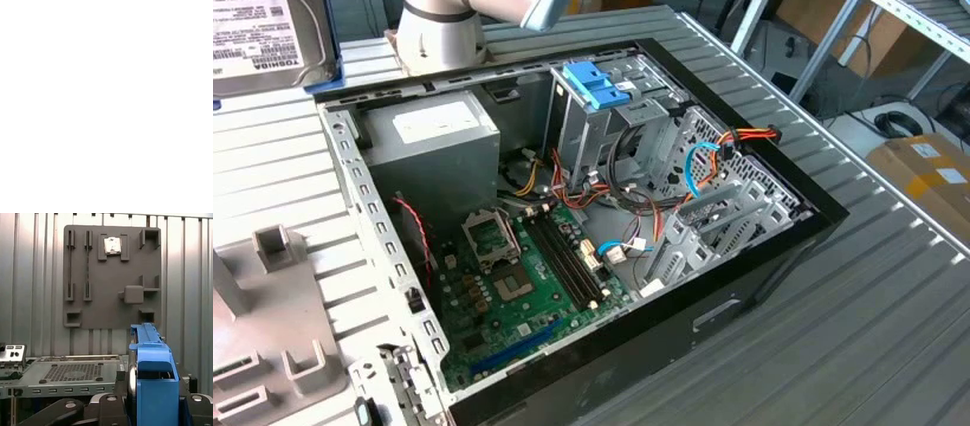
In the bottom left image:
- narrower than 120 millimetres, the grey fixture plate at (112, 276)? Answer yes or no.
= no
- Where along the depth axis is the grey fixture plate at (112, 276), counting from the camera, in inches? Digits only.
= 20.4
